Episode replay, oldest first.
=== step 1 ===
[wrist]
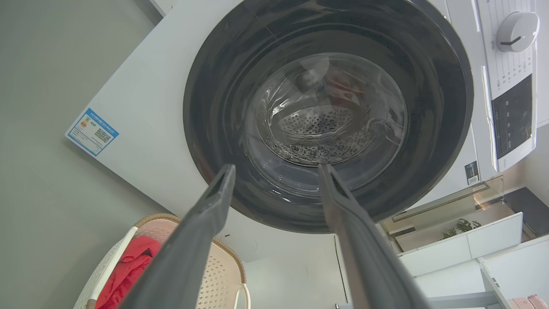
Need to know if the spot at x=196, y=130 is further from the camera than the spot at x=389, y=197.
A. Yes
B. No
B.
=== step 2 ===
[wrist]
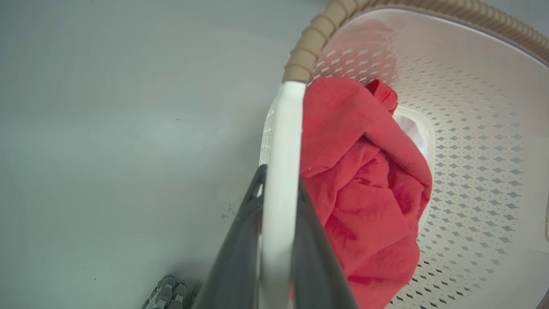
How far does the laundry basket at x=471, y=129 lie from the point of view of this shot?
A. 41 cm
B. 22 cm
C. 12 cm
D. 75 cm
B.
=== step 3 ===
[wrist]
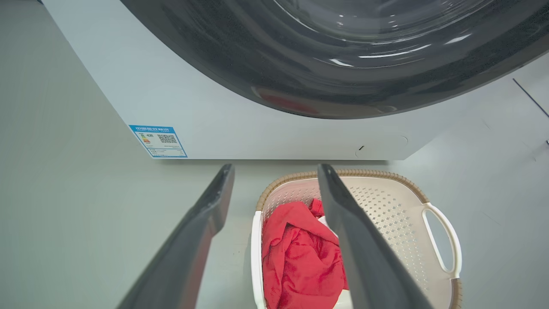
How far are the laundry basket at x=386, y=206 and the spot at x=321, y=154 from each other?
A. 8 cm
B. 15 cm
B.
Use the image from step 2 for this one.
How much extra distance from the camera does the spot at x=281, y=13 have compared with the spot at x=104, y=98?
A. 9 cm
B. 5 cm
B.
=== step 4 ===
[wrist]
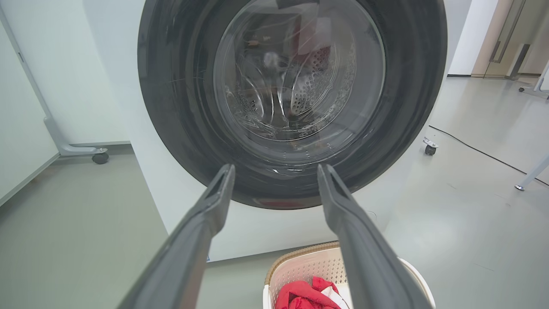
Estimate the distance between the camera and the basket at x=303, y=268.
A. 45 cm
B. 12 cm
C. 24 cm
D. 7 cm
A.
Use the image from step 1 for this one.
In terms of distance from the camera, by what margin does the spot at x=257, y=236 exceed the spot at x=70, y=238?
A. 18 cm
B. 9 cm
A.
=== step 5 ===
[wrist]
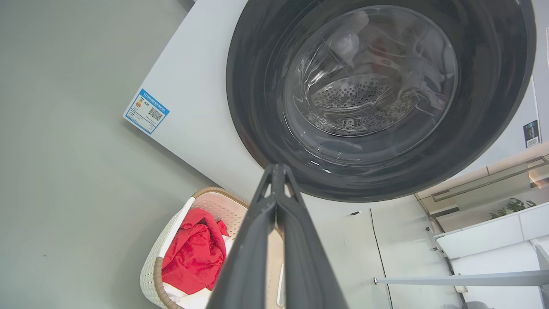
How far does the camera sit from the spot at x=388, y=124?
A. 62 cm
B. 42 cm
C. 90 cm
B.
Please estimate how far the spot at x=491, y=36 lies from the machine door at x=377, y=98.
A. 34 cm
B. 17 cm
B.
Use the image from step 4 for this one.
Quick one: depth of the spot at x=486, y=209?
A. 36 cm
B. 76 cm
B.
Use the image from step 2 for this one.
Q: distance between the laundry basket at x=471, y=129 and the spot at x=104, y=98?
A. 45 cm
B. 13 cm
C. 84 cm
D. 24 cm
A.
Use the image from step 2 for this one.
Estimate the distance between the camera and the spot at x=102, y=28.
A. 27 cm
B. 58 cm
A.
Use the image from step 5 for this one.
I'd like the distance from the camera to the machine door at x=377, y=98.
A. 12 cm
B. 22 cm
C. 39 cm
C.
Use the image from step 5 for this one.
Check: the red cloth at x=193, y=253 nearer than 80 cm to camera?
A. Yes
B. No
A.
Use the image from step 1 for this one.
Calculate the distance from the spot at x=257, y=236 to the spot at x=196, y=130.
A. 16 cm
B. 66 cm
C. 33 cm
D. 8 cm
C.
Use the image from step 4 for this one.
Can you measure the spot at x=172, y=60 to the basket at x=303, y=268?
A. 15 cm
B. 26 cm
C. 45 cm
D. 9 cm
C.
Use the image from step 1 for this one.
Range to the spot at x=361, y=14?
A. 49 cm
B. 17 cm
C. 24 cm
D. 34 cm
C.
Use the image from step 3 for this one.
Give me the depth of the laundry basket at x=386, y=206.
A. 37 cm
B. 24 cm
A.
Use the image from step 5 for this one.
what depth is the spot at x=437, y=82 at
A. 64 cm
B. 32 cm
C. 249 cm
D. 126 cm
B.
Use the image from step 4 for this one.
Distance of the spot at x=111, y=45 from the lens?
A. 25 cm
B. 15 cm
A.
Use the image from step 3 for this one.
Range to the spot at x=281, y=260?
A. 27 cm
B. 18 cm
A.
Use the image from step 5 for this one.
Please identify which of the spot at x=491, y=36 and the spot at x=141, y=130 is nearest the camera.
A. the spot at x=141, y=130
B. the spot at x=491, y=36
B.
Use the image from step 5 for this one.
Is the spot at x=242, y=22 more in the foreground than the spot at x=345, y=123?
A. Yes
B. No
A.
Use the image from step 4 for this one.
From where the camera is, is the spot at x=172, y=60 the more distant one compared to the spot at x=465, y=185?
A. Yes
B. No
B.
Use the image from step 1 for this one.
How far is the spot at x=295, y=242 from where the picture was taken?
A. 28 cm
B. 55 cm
B.
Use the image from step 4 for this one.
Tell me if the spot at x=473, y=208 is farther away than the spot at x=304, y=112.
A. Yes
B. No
A.
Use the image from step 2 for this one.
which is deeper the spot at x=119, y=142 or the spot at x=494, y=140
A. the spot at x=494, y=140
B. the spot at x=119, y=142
B.
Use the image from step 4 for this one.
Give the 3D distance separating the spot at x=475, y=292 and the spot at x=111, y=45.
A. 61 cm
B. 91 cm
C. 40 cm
B.
